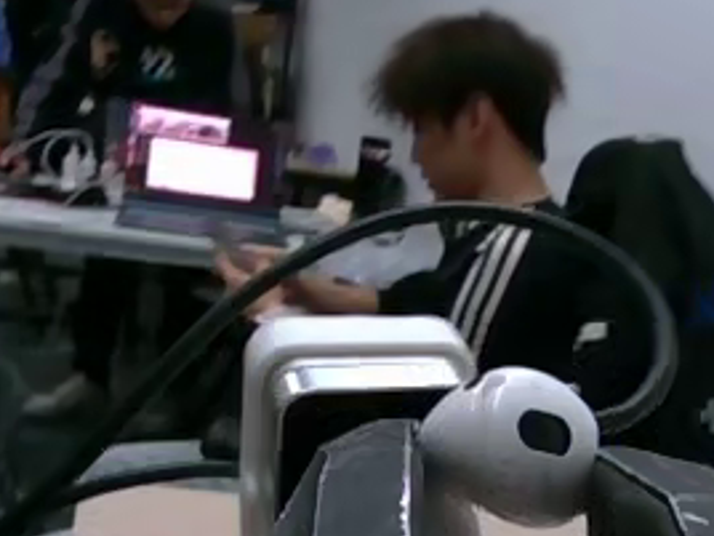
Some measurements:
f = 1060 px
| 3D distance between the spot at column 462, row 308 and the spot at column 464, row 281 | 4.1 centimetres. |
| 3D distance between the spot at column 590, row 436 and the spot at column 707, row 502 | 2.1 centimetres. |
| 3D distance between the spot at column 472, row 113 and the spot at column 584, row 510 | 138.5 centimetres. |
